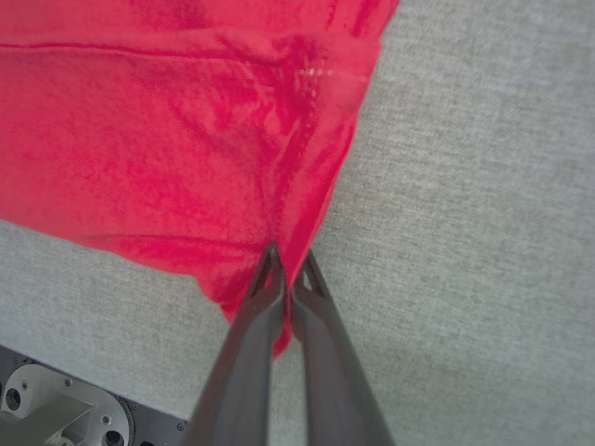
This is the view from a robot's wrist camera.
Compare the depth of the surface at column 344, row 342 and the surface at column 436, row 327. Which is farther?
=> The surface at column 436, row 327.
is the surface at column 245, row 181 closer than 44 millimeters to the camera
(yes/no)
=> No.
Is the surface at column 393, row 84 nearer to the point the photo was taken from than the surface at column 165, row 383? (yes/no)
=> Yes.
The surface at column 501, row 39 is how far from the camera?
=> 92 millimeters.
